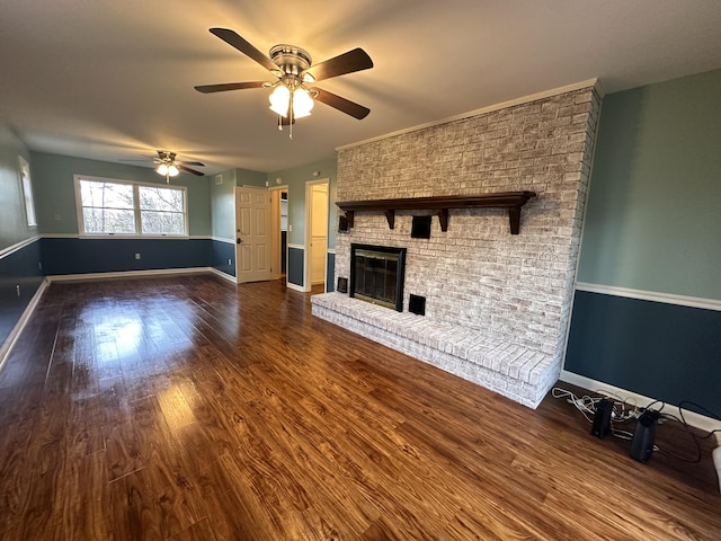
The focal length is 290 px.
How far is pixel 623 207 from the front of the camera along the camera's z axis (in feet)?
7.85

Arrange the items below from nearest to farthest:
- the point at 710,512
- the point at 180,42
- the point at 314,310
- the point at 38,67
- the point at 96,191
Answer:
1. the point at 710,512
2. the point at 180,42
3. the point at 38,67
4. the point at 314,310
5. the point at 96,191

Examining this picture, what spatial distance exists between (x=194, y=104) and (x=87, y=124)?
6.24ft

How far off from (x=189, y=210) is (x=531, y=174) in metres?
7.36

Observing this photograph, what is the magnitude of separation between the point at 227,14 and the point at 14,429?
2.86 meters

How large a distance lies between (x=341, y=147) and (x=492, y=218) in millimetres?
2500

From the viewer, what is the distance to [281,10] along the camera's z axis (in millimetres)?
1618

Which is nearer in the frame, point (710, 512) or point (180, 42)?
point (710, 512)

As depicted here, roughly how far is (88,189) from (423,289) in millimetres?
7082

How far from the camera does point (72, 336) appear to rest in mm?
3303

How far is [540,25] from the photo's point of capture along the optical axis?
5.41 feet

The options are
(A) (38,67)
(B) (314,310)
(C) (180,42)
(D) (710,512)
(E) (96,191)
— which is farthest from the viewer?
(E) (96,191)

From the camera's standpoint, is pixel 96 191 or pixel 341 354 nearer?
pixel 341 354

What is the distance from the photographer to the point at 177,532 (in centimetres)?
128

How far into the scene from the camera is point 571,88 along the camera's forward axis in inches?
90.4

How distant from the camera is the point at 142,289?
5582 mm

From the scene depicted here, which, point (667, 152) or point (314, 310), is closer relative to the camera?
point (667, 152)

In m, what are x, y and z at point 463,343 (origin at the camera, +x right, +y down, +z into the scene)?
(0.97, 0.69, 2.75)

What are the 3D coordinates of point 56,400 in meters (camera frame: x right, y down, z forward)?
(-2.25, 0.96, 2.15)

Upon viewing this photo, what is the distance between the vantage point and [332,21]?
5.54 feet

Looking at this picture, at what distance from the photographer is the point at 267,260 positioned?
693 cm

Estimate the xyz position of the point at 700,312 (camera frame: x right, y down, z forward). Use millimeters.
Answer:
(2485, 309, 2129)

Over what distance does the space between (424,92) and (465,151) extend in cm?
77
